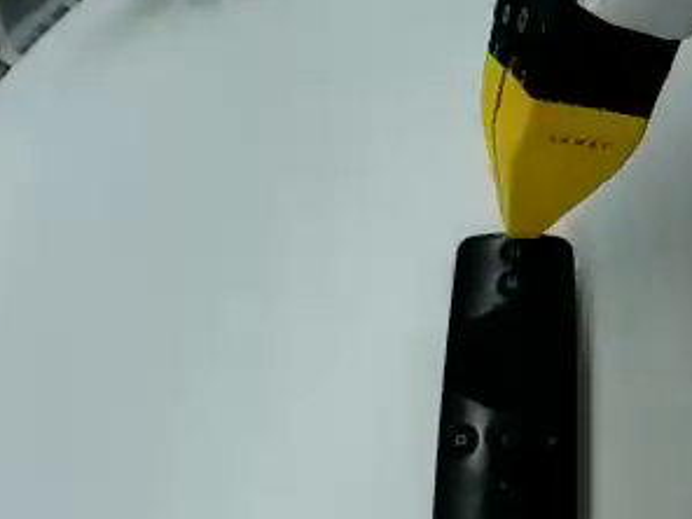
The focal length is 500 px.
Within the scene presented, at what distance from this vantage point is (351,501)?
13.3 cm

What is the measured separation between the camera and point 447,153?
19.9 centimetres

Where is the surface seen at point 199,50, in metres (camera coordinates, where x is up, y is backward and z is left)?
(0.163, -0.351, 0.123)

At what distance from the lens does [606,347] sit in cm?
13.3

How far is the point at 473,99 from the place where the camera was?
21.6cm

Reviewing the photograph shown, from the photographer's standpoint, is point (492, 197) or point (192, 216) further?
point (192, 216)

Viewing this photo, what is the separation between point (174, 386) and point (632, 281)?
0.555 feet

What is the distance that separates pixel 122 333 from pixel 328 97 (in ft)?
0.485

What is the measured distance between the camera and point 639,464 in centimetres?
11.0

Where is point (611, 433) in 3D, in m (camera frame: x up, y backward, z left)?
(-0.048, -0.118, -0.074)

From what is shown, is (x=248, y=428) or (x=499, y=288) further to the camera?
(x=248, y=428)

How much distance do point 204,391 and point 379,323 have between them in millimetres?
70

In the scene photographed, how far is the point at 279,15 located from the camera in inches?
13.43

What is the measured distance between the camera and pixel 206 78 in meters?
0.313

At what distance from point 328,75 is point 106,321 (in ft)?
0.542

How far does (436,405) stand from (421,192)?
8.5cm

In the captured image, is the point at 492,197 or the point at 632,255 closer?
the point at 632,255

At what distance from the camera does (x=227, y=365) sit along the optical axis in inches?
6.88

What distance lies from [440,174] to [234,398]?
0.373 feet

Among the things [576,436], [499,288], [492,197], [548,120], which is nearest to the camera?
[548,120]

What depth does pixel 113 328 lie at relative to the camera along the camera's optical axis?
0.210 meters

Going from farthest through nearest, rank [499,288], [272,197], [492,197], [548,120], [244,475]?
[272,197] → [492,197] → [244,475] → [499,288] → [548,120]

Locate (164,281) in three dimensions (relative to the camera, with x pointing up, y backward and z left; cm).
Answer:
(-0.6, -21.2, 8.2)
